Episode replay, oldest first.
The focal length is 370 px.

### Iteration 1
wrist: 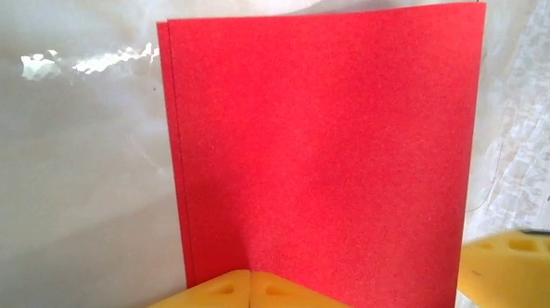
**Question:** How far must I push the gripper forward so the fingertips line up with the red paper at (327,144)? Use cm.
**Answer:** Approximately 1.3 centimeters.

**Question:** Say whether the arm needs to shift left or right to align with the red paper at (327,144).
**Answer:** Right.


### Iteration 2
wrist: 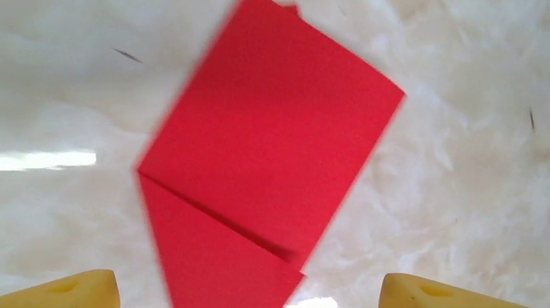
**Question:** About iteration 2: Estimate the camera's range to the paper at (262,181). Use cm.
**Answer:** Approximately 18.0 centimeters.


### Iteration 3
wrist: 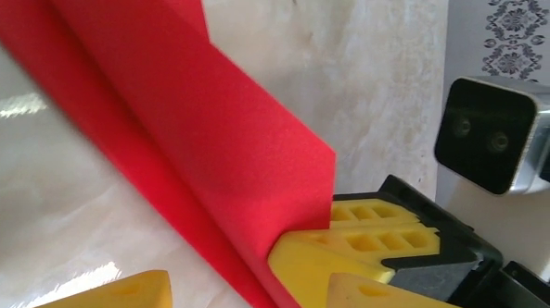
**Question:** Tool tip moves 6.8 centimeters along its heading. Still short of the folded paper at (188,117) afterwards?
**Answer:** No.

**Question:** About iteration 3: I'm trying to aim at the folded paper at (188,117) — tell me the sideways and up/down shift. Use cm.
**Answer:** 1.8 centimeters left / 3.5 centimeters up.


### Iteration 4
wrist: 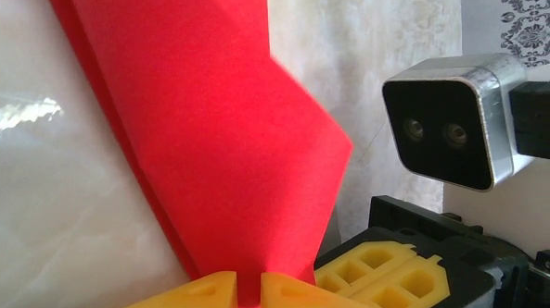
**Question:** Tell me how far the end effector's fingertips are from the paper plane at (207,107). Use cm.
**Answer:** Approximately 4.8 centimeters.


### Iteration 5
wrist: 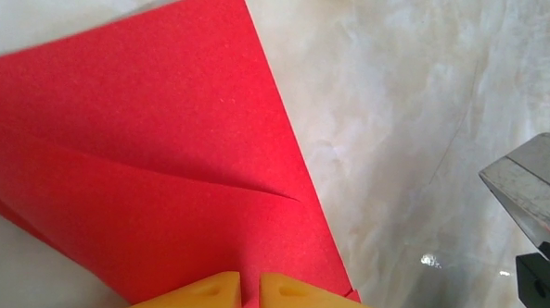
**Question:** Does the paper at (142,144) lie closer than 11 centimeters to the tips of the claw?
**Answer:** Yes.


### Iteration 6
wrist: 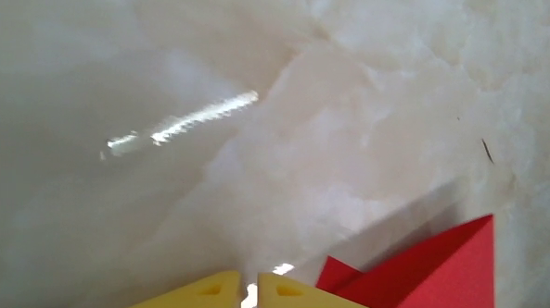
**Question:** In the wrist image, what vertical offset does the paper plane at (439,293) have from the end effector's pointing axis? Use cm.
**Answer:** 1.6 centimeters down.

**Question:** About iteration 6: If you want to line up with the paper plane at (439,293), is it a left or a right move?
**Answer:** Right.

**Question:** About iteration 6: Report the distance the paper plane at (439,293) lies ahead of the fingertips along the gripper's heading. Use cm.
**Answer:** Approximately 1.4 centimeters.

